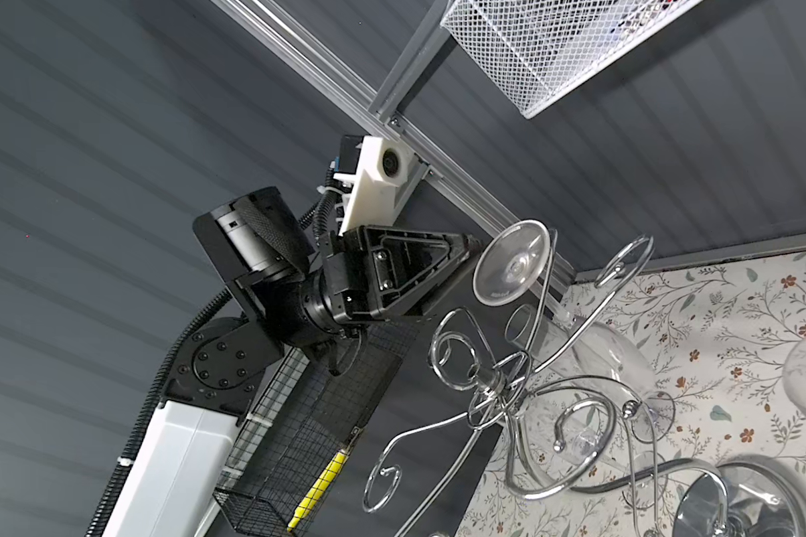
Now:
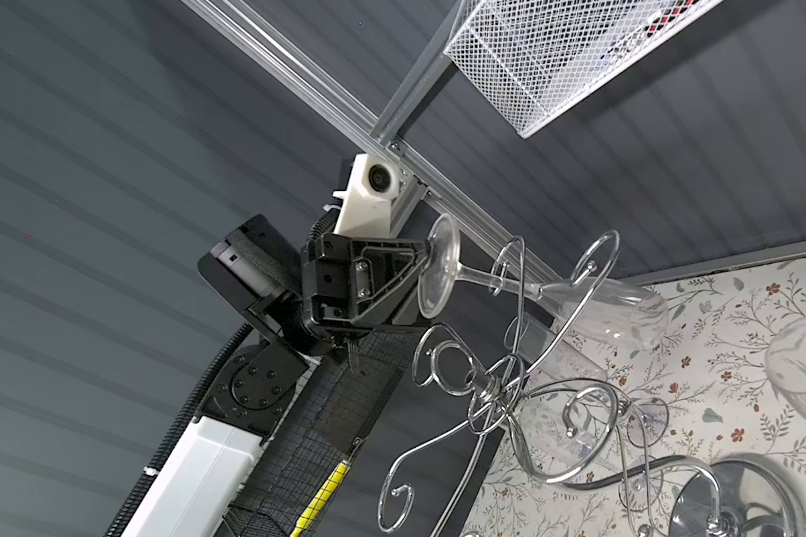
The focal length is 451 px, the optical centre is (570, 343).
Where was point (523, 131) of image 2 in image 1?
[527, 111]
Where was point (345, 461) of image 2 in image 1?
[343, 450]
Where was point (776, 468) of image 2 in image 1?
[786, 473]
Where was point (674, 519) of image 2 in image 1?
[678, 517]
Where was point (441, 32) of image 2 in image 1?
[439, 1]
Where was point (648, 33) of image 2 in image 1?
[663, 4]
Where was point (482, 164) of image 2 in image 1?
[485, 143]
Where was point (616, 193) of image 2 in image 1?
[625, 176]
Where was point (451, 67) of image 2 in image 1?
[450, 40]
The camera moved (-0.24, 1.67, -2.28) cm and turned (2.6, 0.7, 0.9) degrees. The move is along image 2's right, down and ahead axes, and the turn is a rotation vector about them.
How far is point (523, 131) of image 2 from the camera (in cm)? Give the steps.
Same point in image 1: (527, 111)
Lens distortion: small, but non-square pixels can throw off triangulation
Depth ≈ 47.5 cm
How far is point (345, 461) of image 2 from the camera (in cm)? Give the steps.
Same point in image 1: (343, 450)
Lens distortion: small, but non-square pixels can throw off triangulation
Depth ≈ 64.0 cm
